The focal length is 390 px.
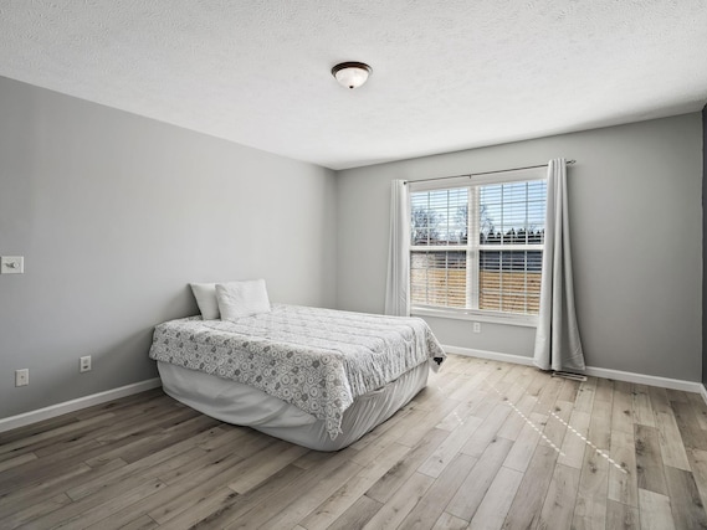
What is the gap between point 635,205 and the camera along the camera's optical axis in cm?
368

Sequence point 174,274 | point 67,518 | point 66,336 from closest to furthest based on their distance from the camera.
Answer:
1. point 67,518
2. point 66,336
3. point 174,274

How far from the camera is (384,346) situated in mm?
2900

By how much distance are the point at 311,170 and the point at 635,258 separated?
3758 mm

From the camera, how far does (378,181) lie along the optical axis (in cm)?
528

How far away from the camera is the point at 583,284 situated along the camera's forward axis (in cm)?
393

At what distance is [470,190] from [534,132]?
0.93 meters

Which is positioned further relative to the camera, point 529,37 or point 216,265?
point 216,265

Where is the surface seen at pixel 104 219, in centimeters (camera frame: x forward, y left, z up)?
(319, 204, 38)

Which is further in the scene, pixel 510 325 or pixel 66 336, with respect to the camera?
pixel 510 325

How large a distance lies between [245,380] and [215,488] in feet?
2.54

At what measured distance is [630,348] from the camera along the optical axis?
3.73 m

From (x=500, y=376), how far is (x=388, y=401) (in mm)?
1564

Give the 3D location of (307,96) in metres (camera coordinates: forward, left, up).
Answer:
(3.01, 0.35, 1.30)

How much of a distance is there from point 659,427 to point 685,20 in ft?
8.36

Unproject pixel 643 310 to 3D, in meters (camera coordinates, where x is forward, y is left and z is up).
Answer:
(3.67, -2.68, -0.42)

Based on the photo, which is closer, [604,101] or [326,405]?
[326,405]

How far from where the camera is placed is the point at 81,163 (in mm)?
3046

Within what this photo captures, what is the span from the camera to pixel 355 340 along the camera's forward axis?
2.88 metres

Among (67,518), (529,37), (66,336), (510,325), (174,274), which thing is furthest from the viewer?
(510,325)

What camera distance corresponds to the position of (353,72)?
2.50m

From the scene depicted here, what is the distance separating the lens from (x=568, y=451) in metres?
2.45

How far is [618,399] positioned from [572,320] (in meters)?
0.82
